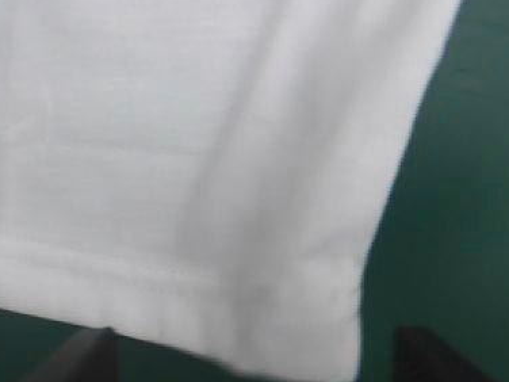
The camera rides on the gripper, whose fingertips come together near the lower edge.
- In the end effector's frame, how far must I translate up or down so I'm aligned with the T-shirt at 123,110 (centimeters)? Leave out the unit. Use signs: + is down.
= -3.1
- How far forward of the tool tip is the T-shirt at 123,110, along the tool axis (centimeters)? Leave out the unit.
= 7.8
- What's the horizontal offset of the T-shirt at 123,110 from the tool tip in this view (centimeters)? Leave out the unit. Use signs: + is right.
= -3.4
